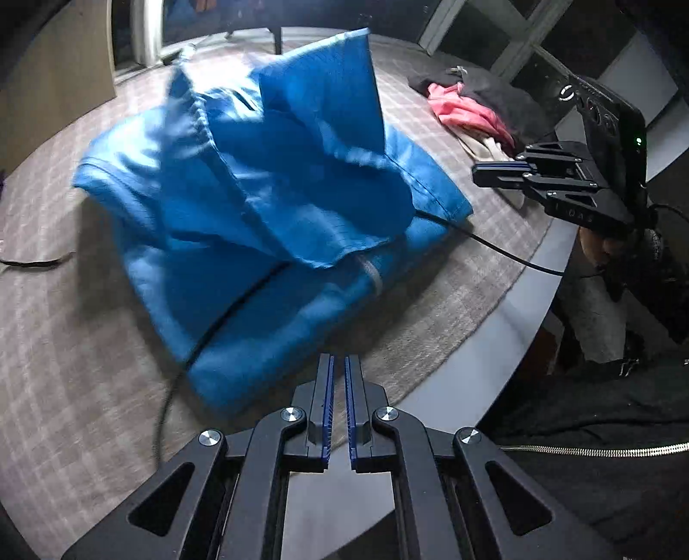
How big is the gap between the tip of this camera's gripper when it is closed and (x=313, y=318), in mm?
62

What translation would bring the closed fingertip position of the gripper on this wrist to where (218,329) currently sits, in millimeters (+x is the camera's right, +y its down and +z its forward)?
(-85, -8, 38)

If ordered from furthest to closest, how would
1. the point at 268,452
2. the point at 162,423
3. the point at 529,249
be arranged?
the point at 529,249 → the point at 162,423 → the point at 268,452

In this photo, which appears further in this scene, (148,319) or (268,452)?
(148,319)

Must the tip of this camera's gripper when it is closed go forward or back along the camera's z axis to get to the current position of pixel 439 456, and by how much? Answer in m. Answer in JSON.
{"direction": "back", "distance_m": 0.067}

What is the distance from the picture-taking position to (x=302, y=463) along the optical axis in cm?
6.7

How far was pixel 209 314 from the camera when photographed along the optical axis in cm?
16.9

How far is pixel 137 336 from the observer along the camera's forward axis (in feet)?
0.58

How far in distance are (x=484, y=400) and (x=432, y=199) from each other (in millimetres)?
213

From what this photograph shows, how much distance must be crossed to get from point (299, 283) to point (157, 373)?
0.14 metres

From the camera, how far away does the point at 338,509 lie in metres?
0.17

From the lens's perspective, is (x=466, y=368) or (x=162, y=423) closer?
(x=162, y=423)

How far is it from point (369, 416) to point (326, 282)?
5.00 inches

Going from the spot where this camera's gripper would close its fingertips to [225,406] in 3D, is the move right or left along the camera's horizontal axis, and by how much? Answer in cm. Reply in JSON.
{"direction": "left", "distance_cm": 8.1}

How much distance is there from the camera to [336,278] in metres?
0.20

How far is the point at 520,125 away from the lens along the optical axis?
0.34 metres

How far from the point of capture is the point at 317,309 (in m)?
0.19

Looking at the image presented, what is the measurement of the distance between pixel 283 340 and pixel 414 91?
53.9 centimetres

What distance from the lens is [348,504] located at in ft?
0.56

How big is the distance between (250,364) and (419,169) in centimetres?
25.0

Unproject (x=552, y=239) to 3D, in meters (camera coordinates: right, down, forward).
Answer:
(0.377, -0.091, 0.359)

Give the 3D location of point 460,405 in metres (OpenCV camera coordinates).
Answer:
(0.115, 0.112, 0.222)

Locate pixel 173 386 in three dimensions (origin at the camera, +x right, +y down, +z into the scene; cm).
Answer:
(-13.6, 7.7, 17.3)

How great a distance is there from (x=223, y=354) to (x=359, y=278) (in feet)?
0.38

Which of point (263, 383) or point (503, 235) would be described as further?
point (503, 235)

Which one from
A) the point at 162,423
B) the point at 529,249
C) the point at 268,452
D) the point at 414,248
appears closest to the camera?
the point at 268,452

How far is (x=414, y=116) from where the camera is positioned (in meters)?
0.36
